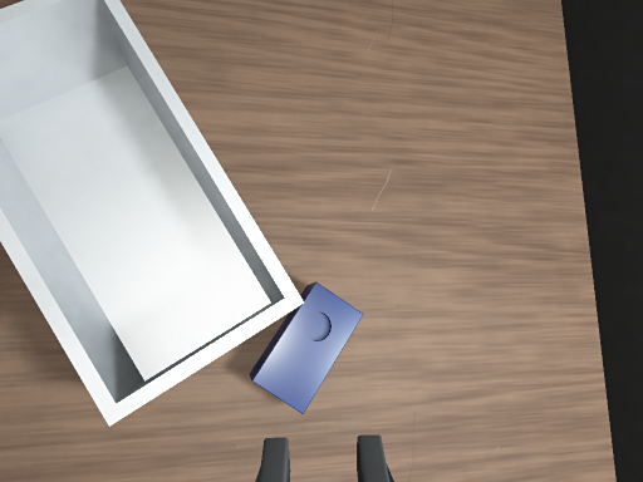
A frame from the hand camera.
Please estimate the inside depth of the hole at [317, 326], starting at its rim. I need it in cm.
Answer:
0.5 cm.
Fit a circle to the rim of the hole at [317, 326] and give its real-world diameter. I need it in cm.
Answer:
1.9 cm.
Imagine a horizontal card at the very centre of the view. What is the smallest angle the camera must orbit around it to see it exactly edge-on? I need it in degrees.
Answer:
75°.
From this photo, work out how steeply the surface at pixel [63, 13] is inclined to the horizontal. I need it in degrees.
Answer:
90°.
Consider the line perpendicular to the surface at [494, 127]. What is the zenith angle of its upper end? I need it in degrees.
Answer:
0°.
